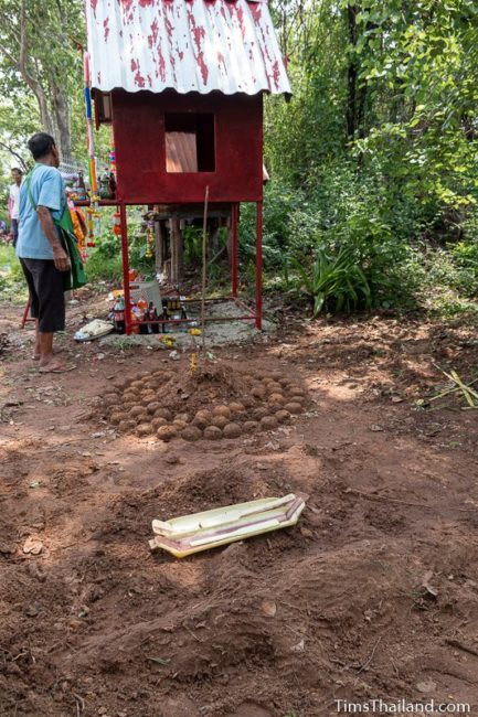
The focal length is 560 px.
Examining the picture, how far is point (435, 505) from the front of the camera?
2840mm

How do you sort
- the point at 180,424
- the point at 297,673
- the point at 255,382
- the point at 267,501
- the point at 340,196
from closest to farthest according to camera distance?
the point at 297,673, the point at 267,501, the point at 180,424, the point at 255,382, the point at 340,196

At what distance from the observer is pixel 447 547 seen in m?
2.43

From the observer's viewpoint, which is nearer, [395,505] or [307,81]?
[395,505]

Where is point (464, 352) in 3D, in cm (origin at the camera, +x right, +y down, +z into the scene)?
(204, -6, 504)

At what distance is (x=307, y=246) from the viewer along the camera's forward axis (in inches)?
328

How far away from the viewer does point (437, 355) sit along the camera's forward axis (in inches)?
201

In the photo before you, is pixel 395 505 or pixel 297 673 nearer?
pixel 297 673

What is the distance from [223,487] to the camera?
294cm

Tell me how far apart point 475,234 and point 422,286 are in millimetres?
1253

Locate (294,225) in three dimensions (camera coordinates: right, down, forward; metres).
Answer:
(0.81, -1.95, 8.18)

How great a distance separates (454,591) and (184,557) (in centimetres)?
110

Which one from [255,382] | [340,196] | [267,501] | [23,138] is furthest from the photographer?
[23,138]

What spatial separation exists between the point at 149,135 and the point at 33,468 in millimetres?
3706

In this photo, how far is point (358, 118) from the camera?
10078 millimetres

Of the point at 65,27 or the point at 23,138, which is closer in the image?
the point at 65,27

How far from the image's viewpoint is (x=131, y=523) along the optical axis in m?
2.66

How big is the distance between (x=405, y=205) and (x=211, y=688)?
7.16 metres

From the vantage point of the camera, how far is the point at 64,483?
10.0 ft

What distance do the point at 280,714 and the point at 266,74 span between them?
17.9 feet

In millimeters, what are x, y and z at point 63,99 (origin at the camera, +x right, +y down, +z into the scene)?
(-4313, -6361, 13680)

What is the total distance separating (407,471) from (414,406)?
1.04m

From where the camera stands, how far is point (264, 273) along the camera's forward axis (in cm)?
852
